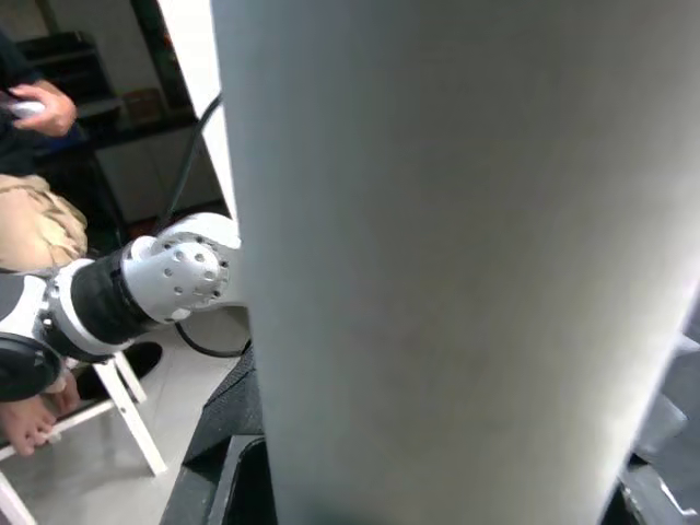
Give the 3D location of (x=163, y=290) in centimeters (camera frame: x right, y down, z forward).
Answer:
(-12.4, 2.1, 29.3)

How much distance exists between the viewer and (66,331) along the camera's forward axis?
0.977ft

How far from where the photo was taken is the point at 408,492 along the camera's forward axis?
59mm

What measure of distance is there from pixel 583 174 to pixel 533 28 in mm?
14

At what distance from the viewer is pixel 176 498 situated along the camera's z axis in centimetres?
6.2

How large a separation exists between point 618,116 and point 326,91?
2.7cm

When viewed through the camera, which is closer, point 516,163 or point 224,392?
point 516,163

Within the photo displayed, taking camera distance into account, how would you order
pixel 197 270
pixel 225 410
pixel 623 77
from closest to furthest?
pixel 623 77 < pixel 225 410 < pixel 197 270

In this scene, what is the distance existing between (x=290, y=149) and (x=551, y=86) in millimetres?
26

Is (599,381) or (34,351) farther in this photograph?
(34,351)

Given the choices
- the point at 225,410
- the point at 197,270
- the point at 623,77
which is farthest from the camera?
the point at 197,270

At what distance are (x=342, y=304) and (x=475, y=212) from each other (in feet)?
0.058

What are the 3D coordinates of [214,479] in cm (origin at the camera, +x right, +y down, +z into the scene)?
(-2.0, 3.2, 6.4)

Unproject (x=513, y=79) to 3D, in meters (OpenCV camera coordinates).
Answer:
(0.015, -0.016, 0.039)

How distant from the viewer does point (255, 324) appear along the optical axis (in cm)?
6.0

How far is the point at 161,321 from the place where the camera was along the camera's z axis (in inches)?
12.00

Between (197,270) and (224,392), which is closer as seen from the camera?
(224,392)

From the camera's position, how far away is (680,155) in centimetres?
4.2

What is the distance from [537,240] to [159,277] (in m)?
0.287

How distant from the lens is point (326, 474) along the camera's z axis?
0.061 metres

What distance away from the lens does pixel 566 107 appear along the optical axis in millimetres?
40

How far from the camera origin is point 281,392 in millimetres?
60

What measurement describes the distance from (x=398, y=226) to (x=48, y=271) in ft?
1.172
